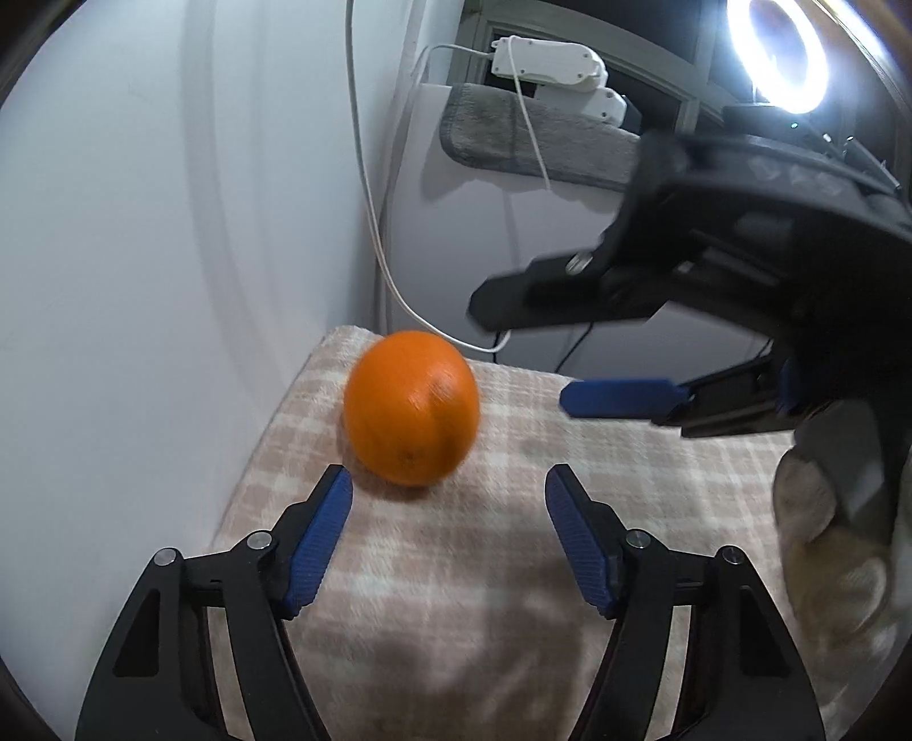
hey, quick one: if someone slid the grey towel at (483,127) over to the orange at (413,410), would it be getting closer to the camera or farther from it? Closer
Can you tell whether the grey towel at (483,127) is farther from the camera or closer to it than the pink plaid cloth at (448,621)? Farther
Given a maximum jaw aperture of 10 centimetres, is the orange at (413,410) narrow enough to be grasped between the jaws? Yes
Looking at the picture, is the pink plaid cloth at (448,621) down or up from the orange at (413,410)? Just say which. Down
I need the image direction: is the orange at (413,410) up or down from the grey towel at (483,127) in this shot? Down
